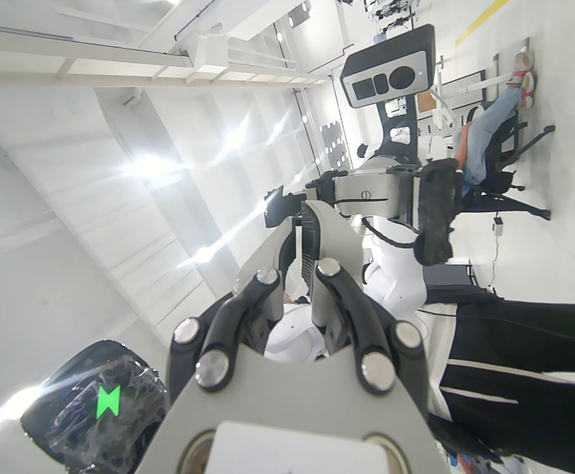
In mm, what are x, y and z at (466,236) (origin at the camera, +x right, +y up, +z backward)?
(3312, 36, -3867)

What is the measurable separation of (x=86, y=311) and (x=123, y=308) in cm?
50.2

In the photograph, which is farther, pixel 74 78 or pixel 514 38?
pixel 74 78

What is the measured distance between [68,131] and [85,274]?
2.35m

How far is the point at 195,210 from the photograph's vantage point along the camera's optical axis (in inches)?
190.20

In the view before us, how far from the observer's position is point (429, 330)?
1.577ft

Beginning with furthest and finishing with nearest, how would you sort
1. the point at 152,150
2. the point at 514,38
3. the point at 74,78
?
the point at 152,150
the point at 74,78
the point at 514,38

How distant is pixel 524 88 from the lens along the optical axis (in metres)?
1.59

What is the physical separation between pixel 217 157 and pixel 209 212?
1302 mm

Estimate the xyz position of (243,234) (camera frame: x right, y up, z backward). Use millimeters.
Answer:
(-1041, 100, -5362)

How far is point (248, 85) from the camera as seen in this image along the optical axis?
5480 mm

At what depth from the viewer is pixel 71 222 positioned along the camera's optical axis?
3626 mm

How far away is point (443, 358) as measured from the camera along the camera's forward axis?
0.46 metres

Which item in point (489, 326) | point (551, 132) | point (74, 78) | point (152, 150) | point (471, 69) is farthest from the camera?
point (152, 150)

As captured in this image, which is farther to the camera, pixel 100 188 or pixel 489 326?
pixel 100 188

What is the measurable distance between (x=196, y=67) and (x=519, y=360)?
605.6 cm

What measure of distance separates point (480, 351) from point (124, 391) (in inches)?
27.16

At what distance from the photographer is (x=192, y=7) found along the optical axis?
4.13m

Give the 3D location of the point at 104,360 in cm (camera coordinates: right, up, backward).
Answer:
(-35.3, -23.5, -46.7)

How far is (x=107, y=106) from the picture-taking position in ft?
12.83

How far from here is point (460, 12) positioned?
2.71 meters

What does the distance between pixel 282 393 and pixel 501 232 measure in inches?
153.58

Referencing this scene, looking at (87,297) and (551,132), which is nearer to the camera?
(551,132)
